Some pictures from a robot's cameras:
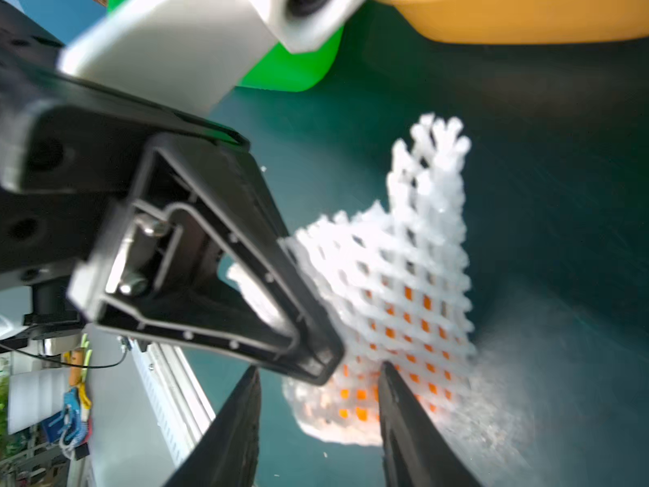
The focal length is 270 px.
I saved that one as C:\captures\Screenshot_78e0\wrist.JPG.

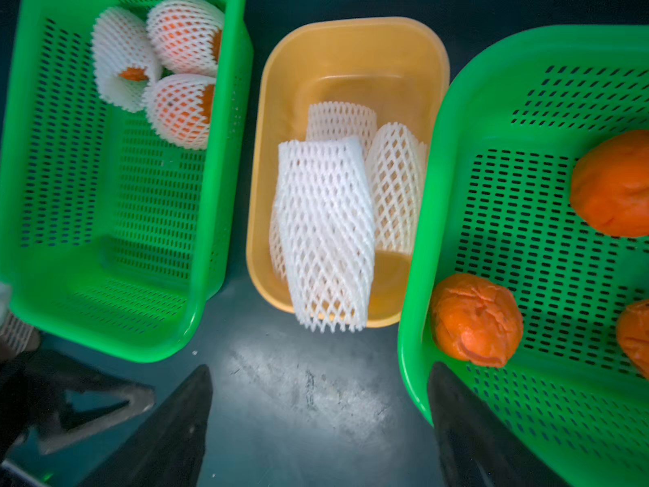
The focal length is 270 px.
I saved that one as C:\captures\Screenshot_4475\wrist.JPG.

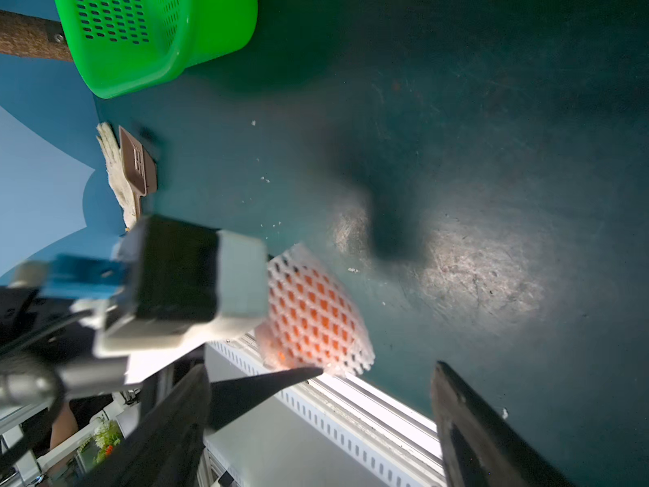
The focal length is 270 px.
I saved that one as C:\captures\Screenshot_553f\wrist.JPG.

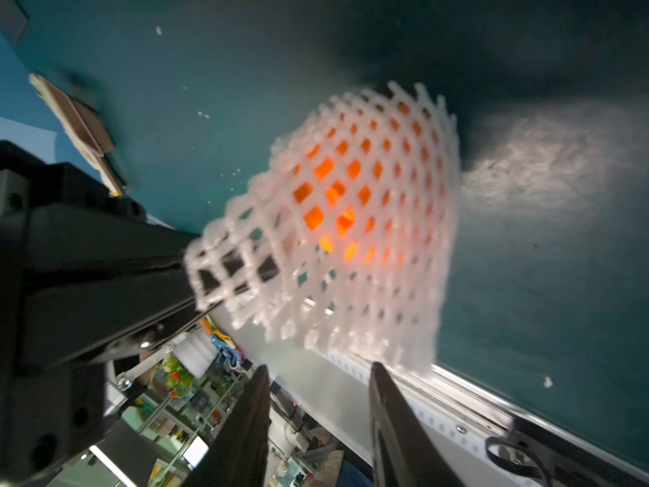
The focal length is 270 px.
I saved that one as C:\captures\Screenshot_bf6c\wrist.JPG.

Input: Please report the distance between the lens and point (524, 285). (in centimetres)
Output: 15.3
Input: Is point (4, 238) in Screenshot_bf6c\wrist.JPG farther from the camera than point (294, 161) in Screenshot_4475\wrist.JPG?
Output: No.
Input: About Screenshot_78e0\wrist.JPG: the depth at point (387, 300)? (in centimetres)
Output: 9.2
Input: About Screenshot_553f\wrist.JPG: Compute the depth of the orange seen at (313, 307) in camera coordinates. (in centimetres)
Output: 16.6
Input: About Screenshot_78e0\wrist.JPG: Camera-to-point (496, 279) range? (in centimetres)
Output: 15.1
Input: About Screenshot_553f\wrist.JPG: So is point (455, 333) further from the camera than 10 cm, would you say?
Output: Yes.
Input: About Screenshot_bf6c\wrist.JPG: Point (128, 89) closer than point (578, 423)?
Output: No.
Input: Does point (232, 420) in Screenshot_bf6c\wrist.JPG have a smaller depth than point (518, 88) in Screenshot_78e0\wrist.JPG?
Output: Yes.
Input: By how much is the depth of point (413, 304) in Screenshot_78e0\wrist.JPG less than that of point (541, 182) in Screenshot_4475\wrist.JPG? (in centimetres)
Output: 16.1
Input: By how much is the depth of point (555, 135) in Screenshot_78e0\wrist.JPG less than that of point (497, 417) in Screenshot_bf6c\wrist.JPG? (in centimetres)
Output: 9.8
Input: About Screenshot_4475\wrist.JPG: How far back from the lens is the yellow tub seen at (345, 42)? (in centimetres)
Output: 25.5
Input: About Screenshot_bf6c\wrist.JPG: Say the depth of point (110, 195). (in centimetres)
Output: 11.7
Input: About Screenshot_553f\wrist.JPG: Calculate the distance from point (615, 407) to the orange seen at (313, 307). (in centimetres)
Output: 21.4
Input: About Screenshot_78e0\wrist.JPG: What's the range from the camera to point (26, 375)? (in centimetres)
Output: 70.7
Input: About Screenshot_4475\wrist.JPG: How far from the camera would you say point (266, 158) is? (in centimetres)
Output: 25.7
